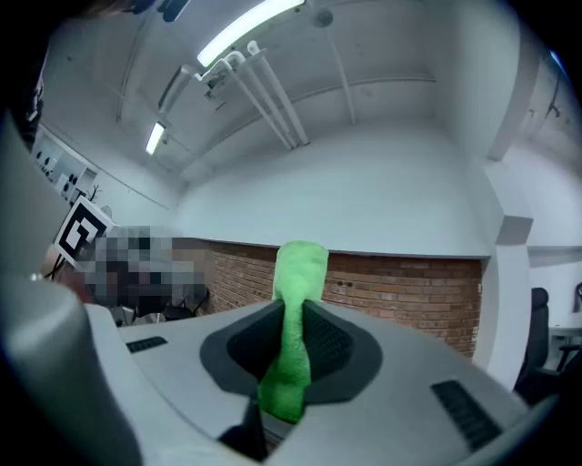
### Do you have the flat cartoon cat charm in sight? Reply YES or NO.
NO

